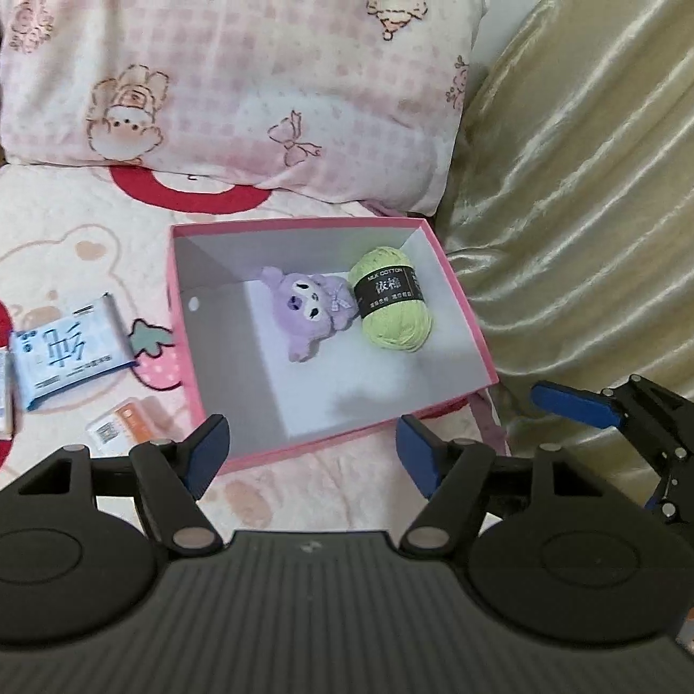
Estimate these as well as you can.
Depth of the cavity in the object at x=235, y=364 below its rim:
0.100m
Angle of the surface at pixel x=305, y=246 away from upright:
2°
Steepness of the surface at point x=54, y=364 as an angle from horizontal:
6°
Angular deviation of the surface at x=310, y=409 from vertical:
88°
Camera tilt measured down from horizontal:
57°
